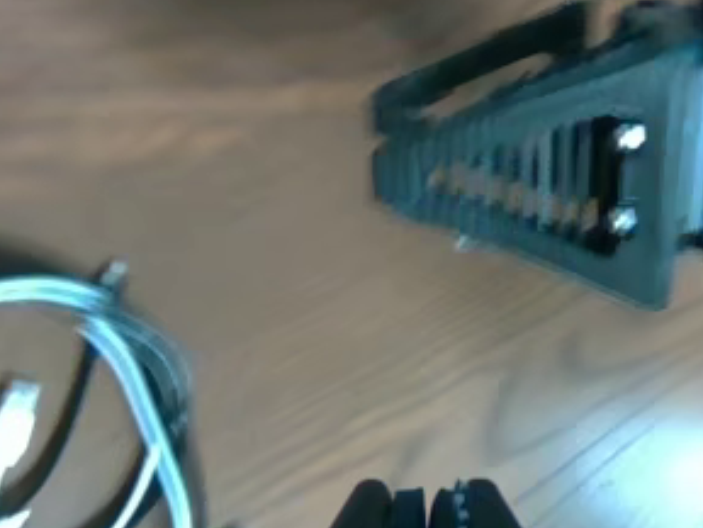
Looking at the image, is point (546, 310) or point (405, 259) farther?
point (546, 310)

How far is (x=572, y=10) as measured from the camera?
0.242m

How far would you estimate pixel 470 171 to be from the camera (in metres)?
0.195

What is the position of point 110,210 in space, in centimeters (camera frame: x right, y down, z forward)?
(-10.2, -2.3, 35.0)

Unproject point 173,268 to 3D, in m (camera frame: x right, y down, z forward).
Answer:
(-0.078, 0.002, 0.362)

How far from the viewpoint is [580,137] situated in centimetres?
19.0

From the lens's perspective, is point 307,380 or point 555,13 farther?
point 307,380

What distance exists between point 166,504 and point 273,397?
2.66 inches

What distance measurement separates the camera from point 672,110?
172mm

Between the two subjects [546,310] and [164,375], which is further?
[546,310]

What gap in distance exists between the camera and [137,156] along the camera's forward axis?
36.2 centimetres

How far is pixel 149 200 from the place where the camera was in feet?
1.185

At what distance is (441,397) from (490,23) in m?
0.262

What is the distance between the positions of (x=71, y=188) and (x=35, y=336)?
0.208ft

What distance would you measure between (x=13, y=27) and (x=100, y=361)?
5.65 inches

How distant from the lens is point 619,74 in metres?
0.174

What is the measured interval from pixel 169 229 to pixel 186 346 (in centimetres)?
5.3

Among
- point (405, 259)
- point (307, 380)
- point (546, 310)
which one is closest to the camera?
point (307, 380)

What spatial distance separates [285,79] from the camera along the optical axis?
42.1 cm

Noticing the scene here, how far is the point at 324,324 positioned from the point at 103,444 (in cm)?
12.2

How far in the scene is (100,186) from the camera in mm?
350

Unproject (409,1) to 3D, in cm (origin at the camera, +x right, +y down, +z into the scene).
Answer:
(3.7, -16.5, 49.1)

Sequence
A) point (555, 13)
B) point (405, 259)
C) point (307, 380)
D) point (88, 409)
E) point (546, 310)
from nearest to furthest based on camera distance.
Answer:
point (555, 13)
point (88, 409)
point (307, 380)
point (405, 259)
point (546, 310)
